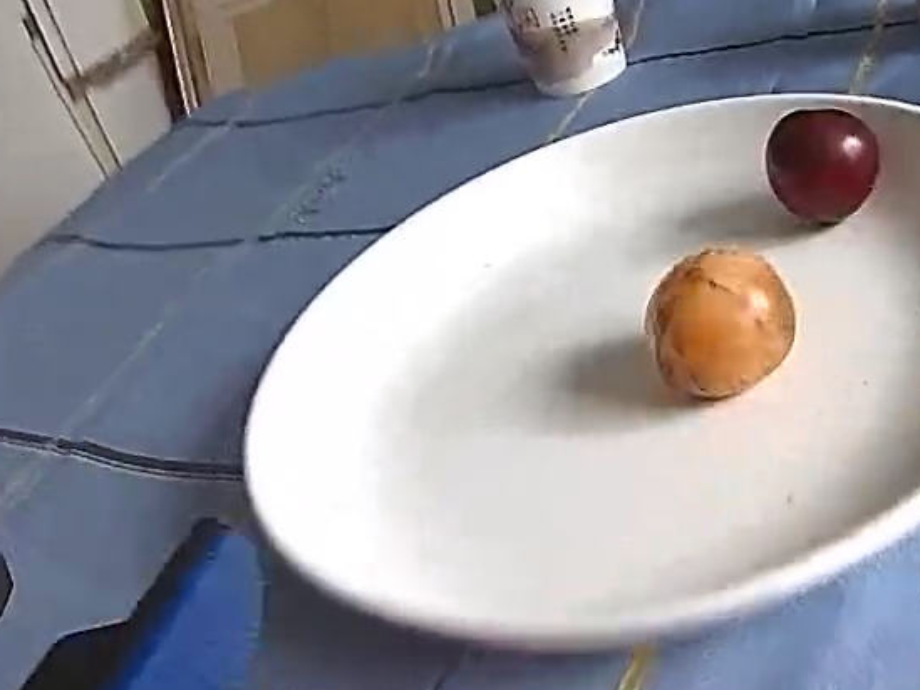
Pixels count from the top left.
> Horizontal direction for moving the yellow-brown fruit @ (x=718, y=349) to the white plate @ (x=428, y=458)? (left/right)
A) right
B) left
B)
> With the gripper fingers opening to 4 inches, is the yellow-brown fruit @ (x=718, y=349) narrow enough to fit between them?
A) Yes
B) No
A)
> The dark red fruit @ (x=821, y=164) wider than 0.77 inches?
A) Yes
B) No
A)
